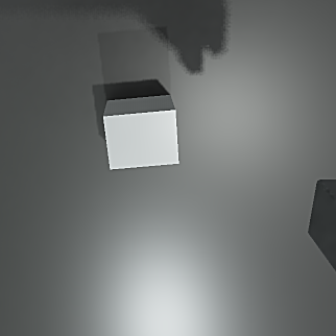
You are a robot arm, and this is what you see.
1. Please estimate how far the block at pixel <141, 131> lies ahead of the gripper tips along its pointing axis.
The block at pixel <141, 131> is 6.9 cm ahead.
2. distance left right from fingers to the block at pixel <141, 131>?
Around 0.4 cm right.
